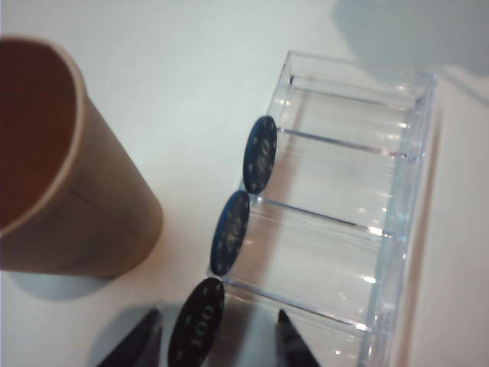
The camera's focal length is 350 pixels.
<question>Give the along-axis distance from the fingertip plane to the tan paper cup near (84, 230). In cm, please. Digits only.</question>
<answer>2.6</answer>
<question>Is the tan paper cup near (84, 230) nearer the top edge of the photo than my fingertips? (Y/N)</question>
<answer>Y</answer>
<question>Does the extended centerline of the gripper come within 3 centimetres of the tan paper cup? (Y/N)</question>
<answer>N</answer>
